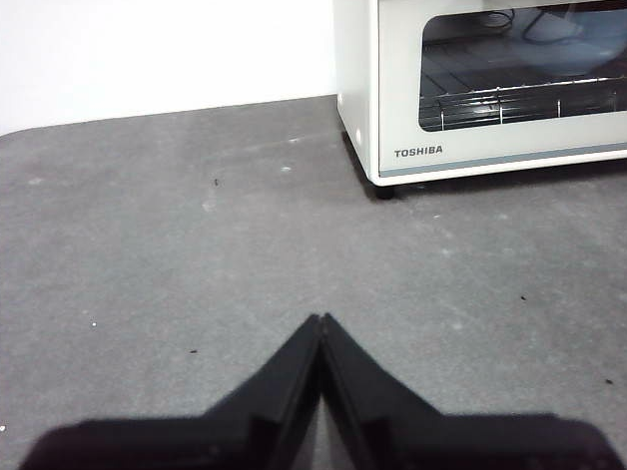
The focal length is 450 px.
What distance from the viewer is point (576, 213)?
0.381 metres

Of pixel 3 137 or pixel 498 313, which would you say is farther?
pixel 3 137

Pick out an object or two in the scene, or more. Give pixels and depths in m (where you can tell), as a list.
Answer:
- bowl [567,47]
- oven [483,88]: 0.363 m

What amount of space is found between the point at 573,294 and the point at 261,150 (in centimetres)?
37.5

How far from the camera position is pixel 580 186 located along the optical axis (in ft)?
1.371

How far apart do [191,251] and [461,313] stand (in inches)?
8.66

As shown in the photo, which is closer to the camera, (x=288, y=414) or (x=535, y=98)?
(x=288, y=414)

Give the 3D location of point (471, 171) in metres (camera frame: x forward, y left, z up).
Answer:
(0.400, -0.140, 0.057)

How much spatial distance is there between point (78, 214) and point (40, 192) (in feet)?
0.284

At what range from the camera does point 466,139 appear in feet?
1.263

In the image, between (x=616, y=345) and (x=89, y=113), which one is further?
(x=89, y=113)

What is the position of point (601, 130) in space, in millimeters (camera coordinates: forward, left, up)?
(392, -250, 91)

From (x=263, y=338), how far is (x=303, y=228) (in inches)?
5.18

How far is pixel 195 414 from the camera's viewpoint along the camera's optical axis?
0.813 ft

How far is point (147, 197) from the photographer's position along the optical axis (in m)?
0.471

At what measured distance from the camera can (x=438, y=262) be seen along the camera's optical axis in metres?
0.341

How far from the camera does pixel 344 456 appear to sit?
0.089 meters

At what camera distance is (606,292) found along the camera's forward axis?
0.299 m
